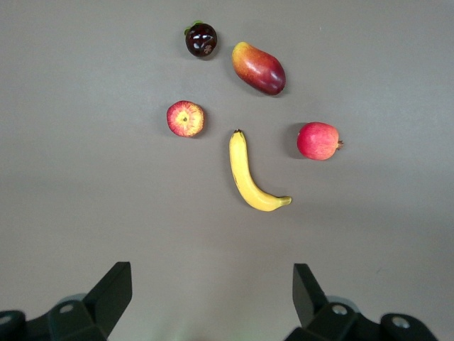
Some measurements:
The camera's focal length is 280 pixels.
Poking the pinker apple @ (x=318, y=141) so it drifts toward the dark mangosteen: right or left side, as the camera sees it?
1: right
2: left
1

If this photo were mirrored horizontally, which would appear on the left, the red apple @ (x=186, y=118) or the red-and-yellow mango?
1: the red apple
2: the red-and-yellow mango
2

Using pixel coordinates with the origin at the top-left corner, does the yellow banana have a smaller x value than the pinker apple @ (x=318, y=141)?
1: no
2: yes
2

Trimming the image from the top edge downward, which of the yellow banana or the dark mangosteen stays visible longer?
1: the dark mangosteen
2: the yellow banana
2

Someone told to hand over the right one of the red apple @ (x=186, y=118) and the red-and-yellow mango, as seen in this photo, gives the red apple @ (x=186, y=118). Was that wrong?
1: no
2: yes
2

